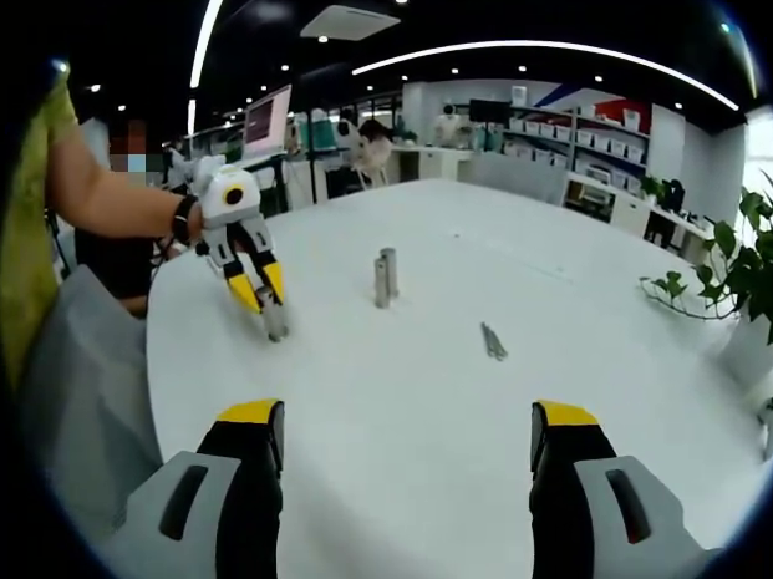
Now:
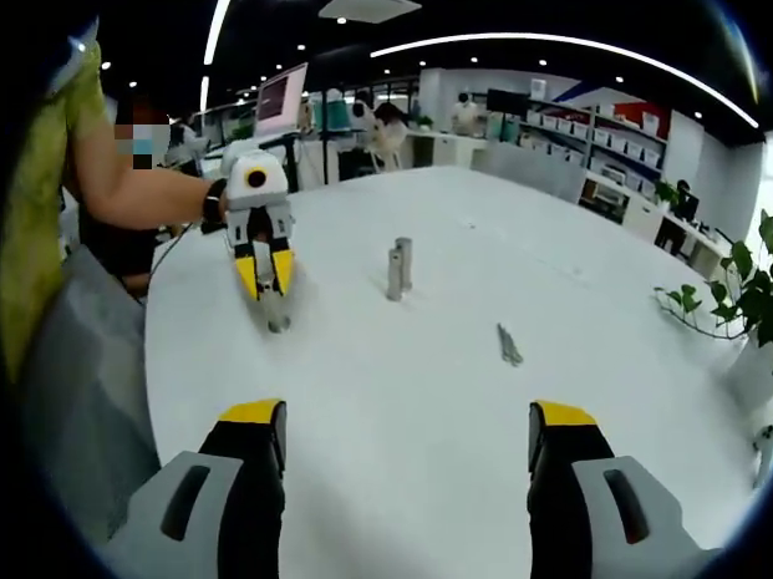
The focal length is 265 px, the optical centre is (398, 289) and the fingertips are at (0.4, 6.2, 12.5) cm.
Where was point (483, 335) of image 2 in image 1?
[469, 336]
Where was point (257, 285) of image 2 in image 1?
[257, 300]
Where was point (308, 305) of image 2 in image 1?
[299, 316]
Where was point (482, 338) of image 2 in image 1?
[468, 339]
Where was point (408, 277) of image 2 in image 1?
[395, 284]
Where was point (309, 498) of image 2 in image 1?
[306, 496]
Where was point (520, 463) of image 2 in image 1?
[518, 464]
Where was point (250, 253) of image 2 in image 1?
[240, 270]
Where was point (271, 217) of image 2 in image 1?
[249, 231]
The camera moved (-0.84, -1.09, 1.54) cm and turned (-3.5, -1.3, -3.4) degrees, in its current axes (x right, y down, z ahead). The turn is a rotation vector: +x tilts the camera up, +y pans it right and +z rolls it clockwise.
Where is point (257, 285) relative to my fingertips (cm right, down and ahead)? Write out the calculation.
In image 1: (257, 300)
Lens distortion: small
Corrected for the turn = (257, 300) rotated by (3.5, 1.3, 3.4) degrees = (265, 276)
Shift in y = 276 − 285 = -9 px, too small to triangulate
Depth by eye ≈ 22.5 cm
Right of the camera ≈ -13.4 cm
Down from the camera ≈ -0.3 cm
Offset = (right, down, depth) − fingertips = (-13.4, -0.3, 22.5) − (0.4, 6.2, 12.5) = (-13.8, -6.5, 10.0) cm
Between the fingers? no
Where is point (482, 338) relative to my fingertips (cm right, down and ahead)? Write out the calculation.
In image 1: (468, 339)
Lens distortion: too large to triangulate
Depth by eye ≈ 26.5 cm
Right of the camera ≈ 8.8 cm
Down from the camera ≈ 5.2 cm
Offset = (right, down, depth) − fingertips = (8.8, 5.2, 26.5) − (0.4, 6.2, 12.5) = (8.4, -1.0, 14.0) cm
Between the fingers? no
